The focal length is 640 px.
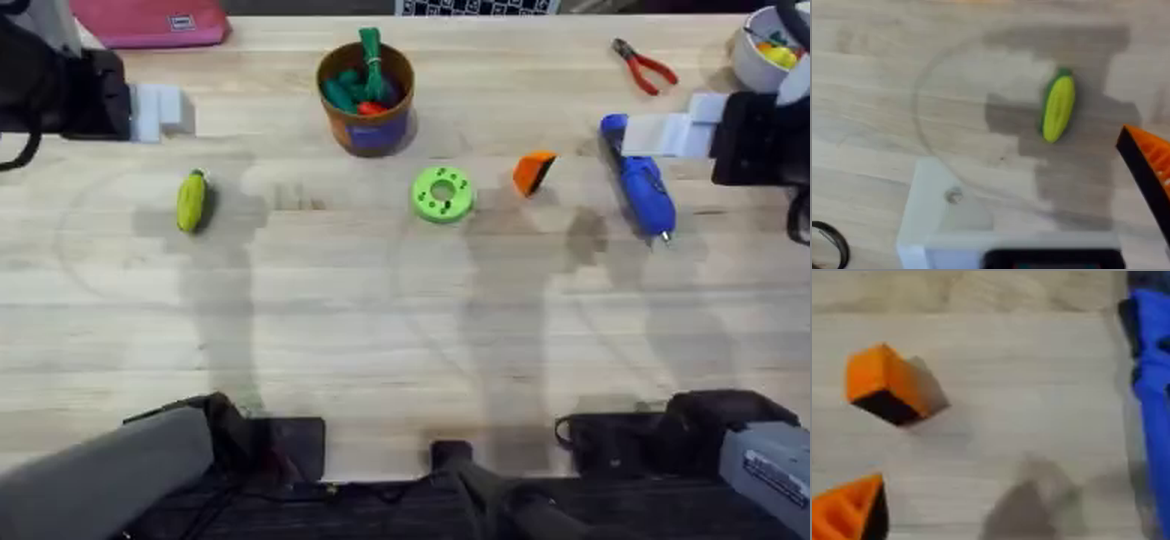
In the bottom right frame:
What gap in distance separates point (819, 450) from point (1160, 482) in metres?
0.209

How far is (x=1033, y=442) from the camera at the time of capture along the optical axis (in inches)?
15.35

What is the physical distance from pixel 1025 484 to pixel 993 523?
3.0 centimetres

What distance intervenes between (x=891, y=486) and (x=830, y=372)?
0.083 metres

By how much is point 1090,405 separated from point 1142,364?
0.156ft

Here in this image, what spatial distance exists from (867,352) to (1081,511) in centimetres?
15.3

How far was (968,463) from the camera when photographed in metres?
0.393

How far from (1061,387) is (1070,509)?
0.244 feet

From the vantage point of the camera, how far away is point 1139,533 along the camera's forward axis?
14.66 inches

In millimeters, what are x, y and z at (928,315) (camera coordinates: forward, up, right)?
(413, 56, -39)

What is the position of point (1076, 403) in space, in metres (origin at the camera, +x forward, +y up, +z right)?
(0.391, 0.001, 0.052)

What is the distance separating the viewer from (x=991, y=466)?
0.391m

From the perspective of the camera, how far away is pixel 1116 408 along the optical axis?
38.7 cm

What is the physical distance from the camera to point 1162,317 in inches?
14.02

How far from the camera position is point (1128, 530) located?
37.3cm

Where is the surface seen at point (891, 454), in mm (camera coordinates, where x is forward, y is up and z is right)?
(400, -31, -61)

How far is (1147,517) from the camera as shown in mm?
373

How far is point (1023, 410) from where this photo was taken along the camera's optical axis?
39.4 cm
